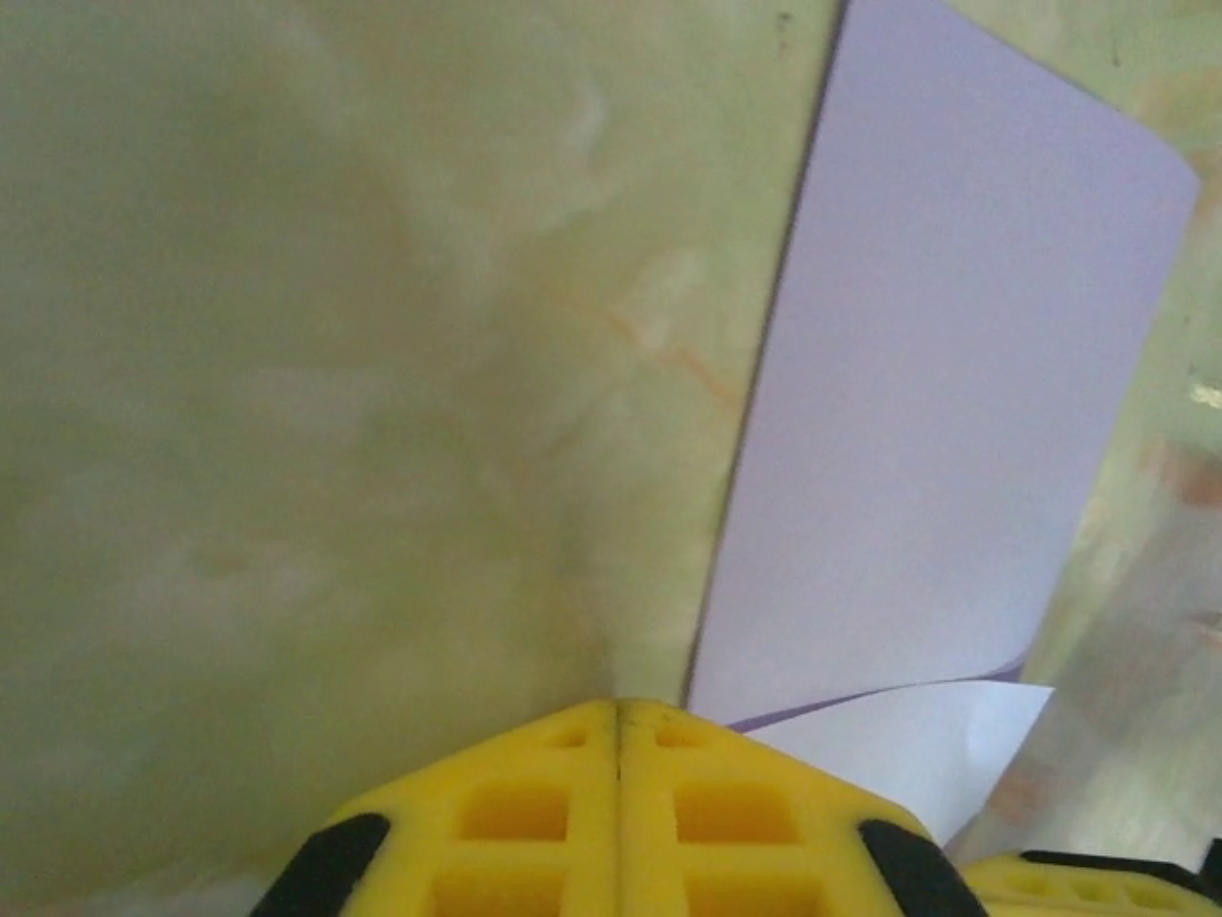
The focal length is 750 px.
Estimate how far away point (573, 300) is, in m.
0.076
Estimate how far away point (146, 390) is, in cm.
5.7
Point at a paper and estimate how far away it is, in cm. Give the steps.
Pixel: (990, 224)
Edge pixels: (874, 688), (1030, 62)
Size in the image = sqrt((1030 - 874)^2 + (688 - 62)^2) = 645 px
Physical size: about 10.3 cm
Distance from the camera = focal length * physical size / size in the image = 750 * 10.3 / 645 = 12.0 cm
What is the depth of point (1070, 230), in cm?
13.0
